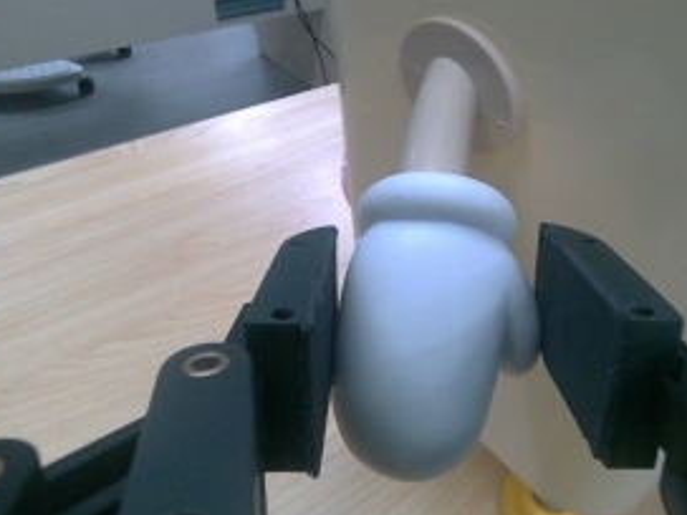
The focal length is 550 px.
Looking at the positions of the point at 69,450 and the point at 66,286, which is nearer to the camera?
the point at 69,450

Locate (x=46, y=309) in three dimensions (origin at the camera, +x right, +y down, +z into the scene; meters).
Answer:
(-0.187, 0.033, 0.362)

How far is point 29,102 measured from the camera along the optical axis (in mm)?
1822

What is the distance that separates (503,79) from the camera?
0.122 meters

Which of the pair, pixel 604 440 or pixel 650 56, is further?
pixel 650 56

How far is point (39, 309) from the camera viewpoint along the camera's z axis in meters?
0.362

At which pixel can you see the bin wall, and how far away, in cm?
[665, 127], 11.6 cm

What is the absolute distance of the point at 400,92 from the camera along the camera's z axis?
0.163 m

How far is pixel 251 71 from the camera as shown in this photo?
1.980m

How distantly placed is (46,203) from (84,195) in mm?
28

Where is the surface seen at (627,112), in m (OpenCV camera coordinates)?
(0.065, -0.033, 0.120)

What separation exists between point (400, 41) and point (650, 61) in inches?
2.61

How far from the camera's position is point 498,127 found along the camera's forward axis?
0.134 metres

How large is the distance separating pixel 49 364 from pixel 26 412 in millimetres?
31

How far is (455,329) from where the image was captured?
0.088 meters

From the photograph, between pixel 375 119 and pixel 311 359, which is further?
pixel 375 119

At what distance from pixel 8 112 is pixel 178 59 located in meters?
0.594

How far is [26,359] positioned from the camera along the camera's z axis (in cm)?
33.3
